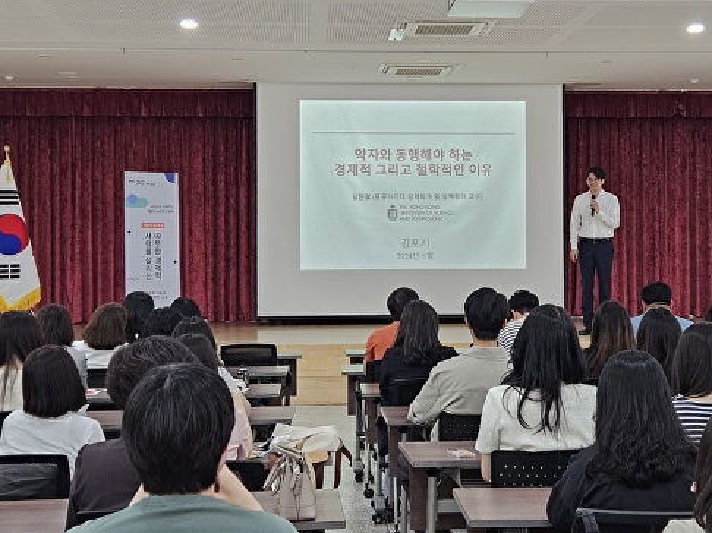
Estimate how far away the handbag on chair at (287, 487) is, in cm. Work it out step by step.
Endpoints: (288, 446), (288, 520)
Physical size ≈ 19.6 cm
Size in the image = 520 − 446 = 74 px
Focal length ≈ 1070 px
Distance from the camera = focal length × physical size / size in the image = 1070 × 19.6 / 74 = 283.4 cm
